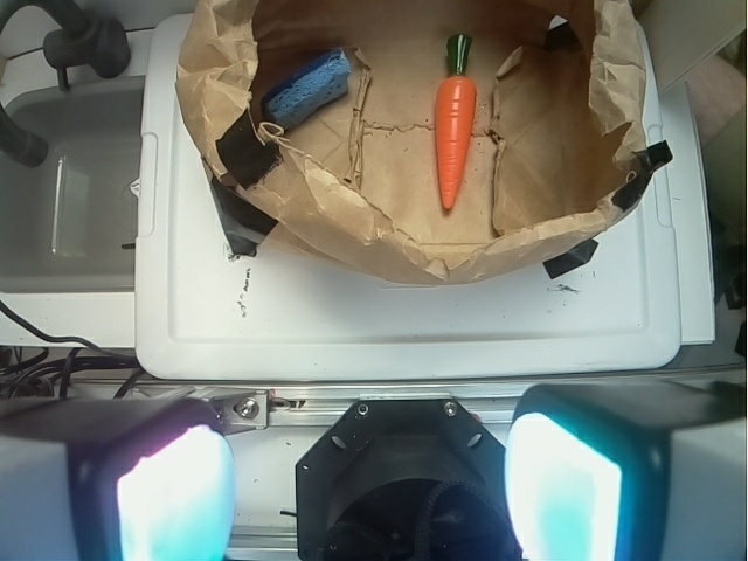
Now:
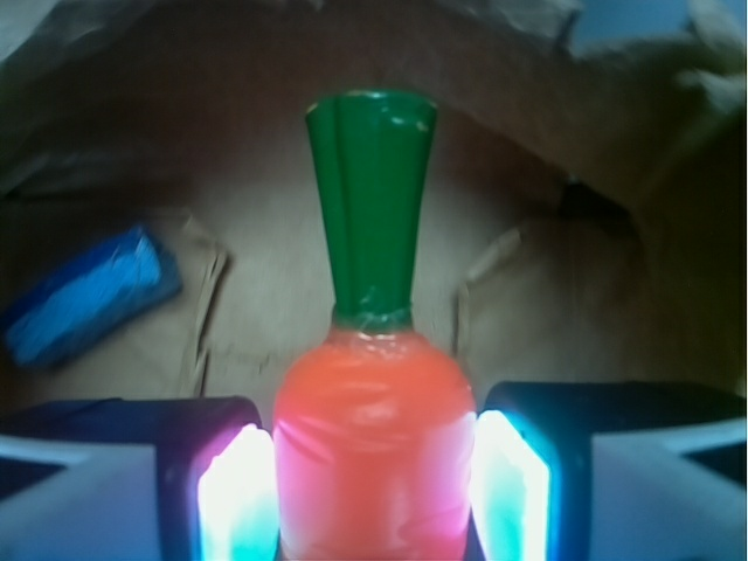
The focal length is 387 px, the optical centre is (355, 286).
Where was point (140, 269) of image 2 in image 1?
[342, 66]
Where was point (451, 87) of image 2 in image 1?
out of view
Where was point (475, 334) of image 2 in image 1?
[503, 111]
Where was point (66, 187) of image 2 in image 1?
[280, 43]
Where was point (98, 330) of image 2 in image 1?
[311, 107]
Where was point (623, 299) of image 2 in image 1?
[579, 84]
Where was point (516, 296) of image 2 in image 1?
[524, 91]
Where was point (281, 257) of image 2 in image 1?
[398, 76]
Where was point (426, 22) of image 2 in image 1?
out of view
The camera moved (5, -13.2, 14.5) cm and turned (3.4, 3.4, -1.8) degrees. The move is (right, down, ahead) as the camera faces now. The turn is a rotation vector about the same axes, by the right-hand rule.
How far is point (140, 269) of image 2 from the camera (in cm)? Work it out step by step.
Same point in image 1: (342, 66)
Lens distortion: small
With the camera's turn undone = (342, 66) rotated by (-3.4, -3.4, 1.8) degrees = (326, 94)
Disparity in x = 326 - 140 = 186 px
Pixels from centre = 326 - 355 = -29 px
Depth = (focal length * move right - pixels from centre * move ahead) / disparity = (387 * 5 - (-29) * 14.5) / 186 = (1935 - (-420.5)) / 186 = 2355.5 / 186 = 12.7 cm
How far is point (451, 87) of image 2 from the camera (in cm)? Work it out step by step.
Same point in image 1: out of view, so can't triangulate
Depth ~ 11.0 cm
